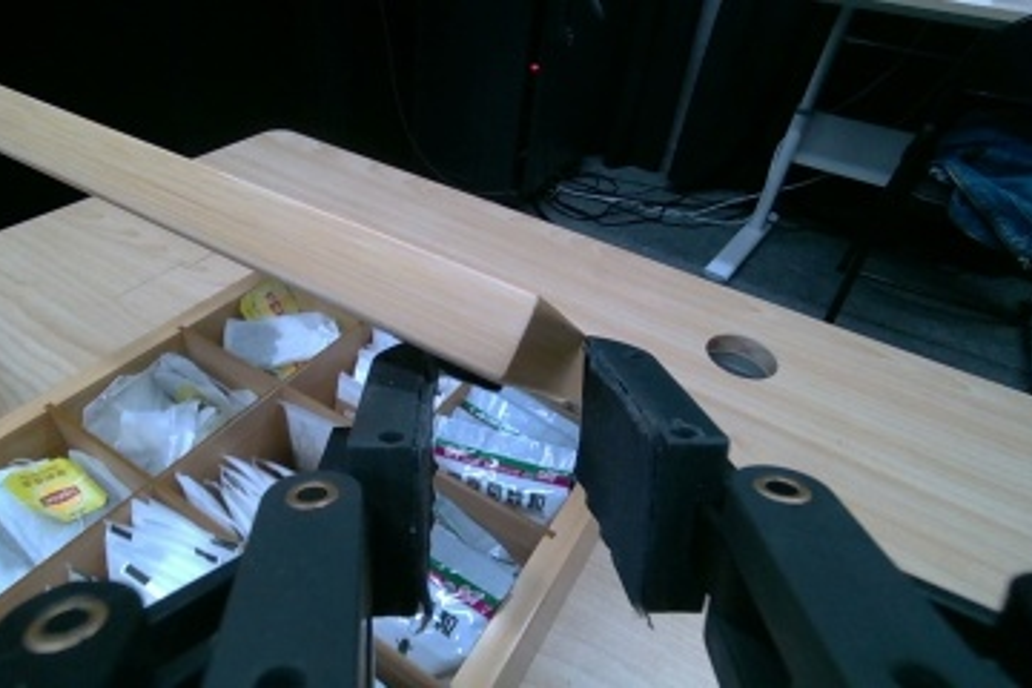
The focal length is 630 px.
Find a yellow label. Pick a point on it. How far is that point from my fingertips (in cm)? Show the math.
Where the fingertips would meet: pixel (504, 380), depth ≈ 11.2 cm
Yellow label: pixel (53, 485), depth ≈ 25.2 cm
Ahead = object depth − fingertip depth = 25.2 − 11.2 = 14.0 cm
Right of the fingertips ≈ -17.2 cm
Down from the fingertips ≈ 5.1 cm
Total distance = √(ahead² + right² + down²) = √(14.0² + (-17.2)² + 5.1²) = 22.8 cm
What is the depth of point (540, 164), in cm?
197.6
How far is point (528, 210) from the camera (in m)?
2.01
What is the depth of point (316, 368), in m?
0.30
